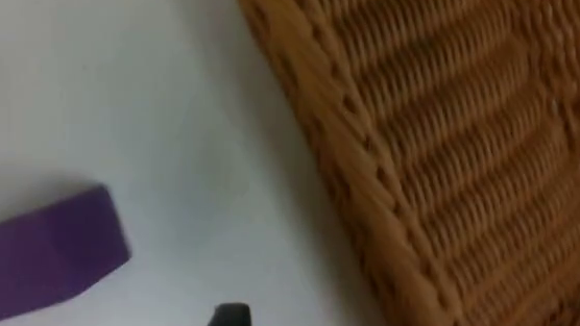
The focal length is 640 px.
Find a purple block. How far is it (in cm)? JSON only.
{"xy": [30, 261], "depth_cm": 20.0}
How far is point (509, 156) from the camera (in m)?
0.33
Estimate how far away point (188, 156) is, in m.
0.25
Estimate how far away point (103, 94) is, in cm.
23.4
